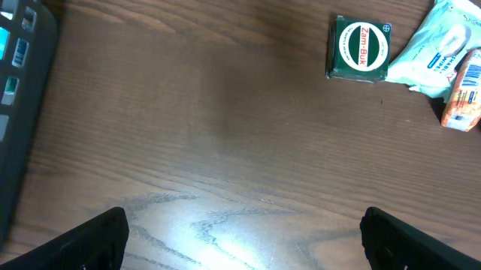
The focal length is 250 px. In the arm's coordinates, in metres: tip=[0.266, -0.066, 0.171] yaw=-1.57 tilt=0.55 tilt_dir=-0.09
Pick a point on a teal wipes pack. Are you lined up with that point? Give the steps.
Teal wipes pack: pixel (446, 37)
Where the gripper would land: (231, 179)
Error right in the image: about 0.229 m
Error up in the image: about 0.158 m
Image right, in the arm's axes = (cos(yaw), sin(yaw)) = (cos(-1.57), sin(-1.57)) = (0.001, -1.000)
Image up, in the arm's axes = (-sin(yaw), cos(yaw)) = (1.000, 0.001)
Move = error right * image right + error up * image up = 0.229 * (0.001, -1.000) + 0.158 * (1.000, 0.001) = (0.158, -0.229) m
Target = tip + move = (0.266, -0.066) + (0.158, -0.229) = (0.424, -0.295) m
Distance to move = sqrt(0.158^2 + (-0.229)^2) = 0.278 m
Lined up (within 0.02 m)? 0.278 >= 0.02, so no
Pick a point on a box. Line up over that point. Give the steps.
Box: pixel (359, 37)
Where the gripper would land: (231, 179)
Error right in the image: about 0.135 m
Error up in the image: about 0.155 m
Image right, in the arm's axes = (cos(yaw), sin(yaw)) = (cos(-1.57), sin(-1.57)) = (0.001, -1.000)
Image up, in the arm's axes = (-sin(yaw), cos(yaw)) = (1.000, 0.001)
Move = error right * image right + error up * image up = 0.135 * (0.001, -1.000) + 0.155 * (1.000, 0.001) = (0.155, -0.135) m
Target = tip + move = (0.266, -0.066) + (0.155, -0.135) = (0.421, -0.201) m
Distance to move = sqrt(0.155^2 + (-0.135)^2) = 0.206 m
Lined up already (within 0.02 m)? 0.206 >= 0.02, so no
